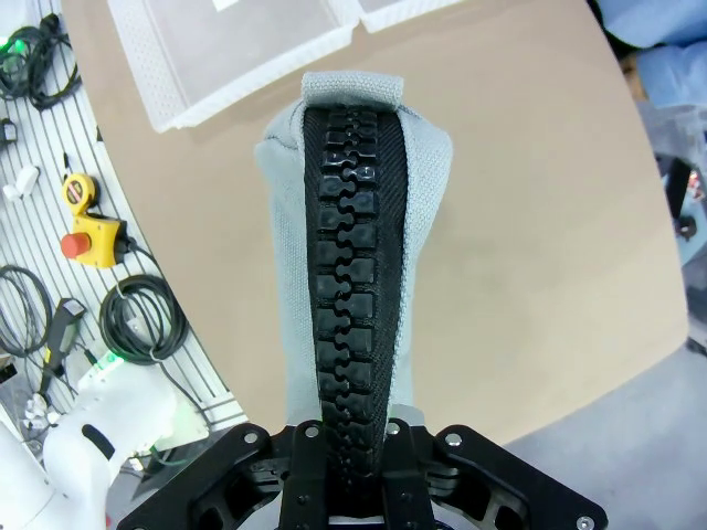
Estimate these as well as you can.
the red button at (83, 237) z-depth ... 20 in
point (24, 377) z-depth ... 25 in
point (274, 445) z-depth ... 4 in
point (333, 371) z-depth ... 4 in
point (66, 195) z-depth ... 21 in
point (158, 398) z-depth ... 23 in
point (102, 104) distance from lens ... 16 in
